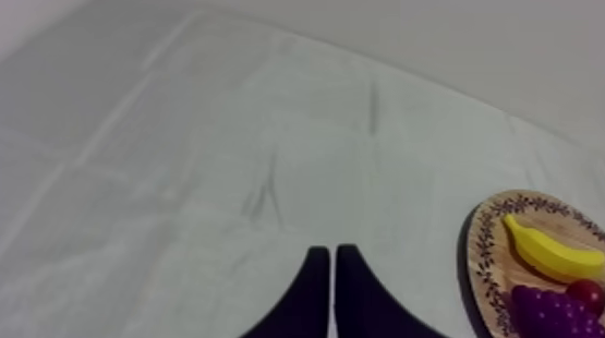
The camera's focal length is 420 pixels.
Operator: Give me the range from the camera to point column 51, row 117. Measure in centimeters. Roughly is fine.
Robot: 40
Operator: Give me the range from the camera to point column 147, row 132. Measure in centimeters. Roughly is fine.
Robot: 42
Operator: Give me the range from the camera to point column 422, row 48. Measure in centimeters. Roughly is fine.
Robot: 64
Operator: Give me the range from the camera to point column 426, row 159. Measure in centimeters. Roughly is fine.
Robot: 50
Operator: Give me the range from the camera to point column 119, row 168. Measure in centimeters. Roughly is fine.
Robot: 38
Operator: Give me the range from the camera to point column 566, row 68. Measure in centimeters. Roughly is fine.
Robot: 59
